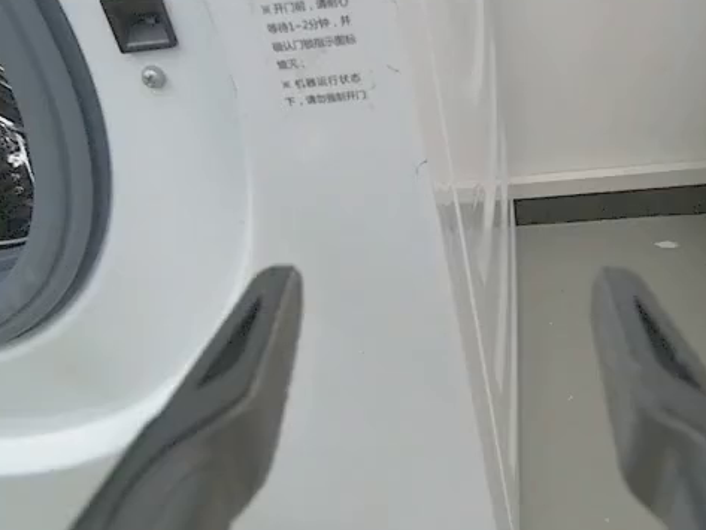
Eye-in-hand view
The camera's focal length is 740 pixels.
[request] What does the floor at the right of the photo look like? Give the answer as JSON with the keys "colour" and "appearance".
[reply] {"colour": "grey", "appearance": "plain and smooth, with a few small white specks"}
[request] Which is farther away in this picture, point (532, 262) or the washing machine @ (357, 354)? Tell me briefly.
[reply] Point (532, 262).
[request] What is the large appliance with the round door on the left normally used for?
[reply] Washing clothes
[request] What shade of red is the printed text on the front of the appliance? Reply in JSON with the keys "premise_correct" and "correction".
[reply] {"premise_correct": false, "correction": "The printed text is not red; it is dark grey or black."}
